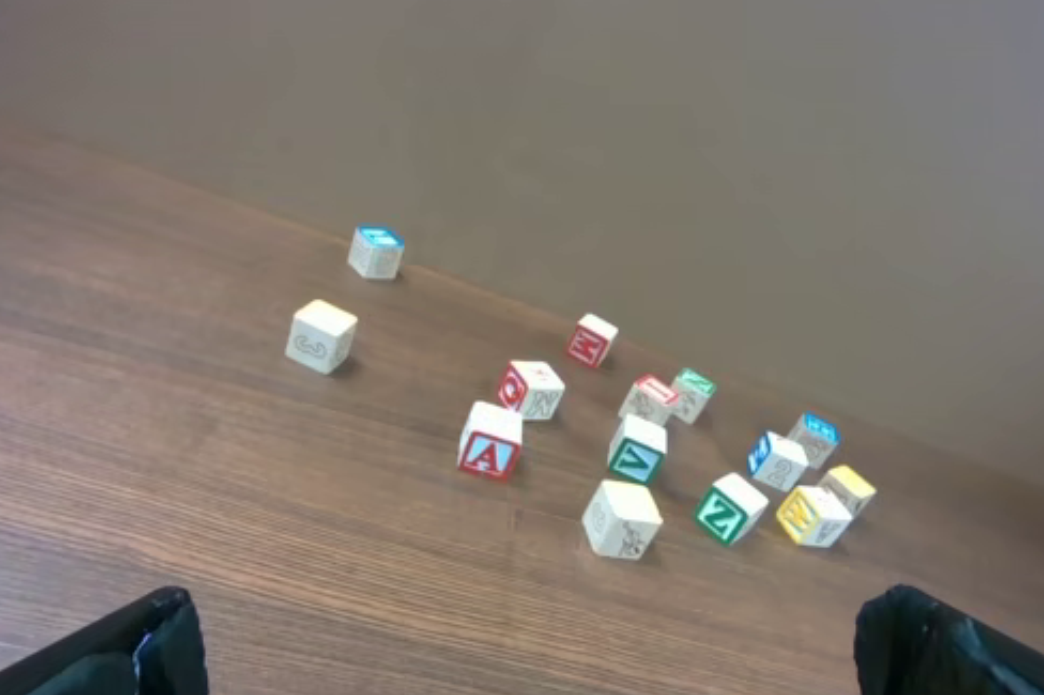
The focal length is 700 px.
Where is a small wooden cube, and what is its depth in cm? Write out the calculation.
Pixel: (324, 323)
Endpoints: (291, 323), (350, 349)
Size in pixels = √((350 - 291)² + (349 - 323)²) = 64 px
True size ≈ 3.6 cm
Distance from the camera = focal length × true size / size in pixels = 700 × 3.6 / 64 = 39.4 cm
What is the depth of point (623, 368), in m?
0.589
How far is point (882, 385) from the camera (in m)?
0.676
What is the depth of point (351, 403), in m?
0.405
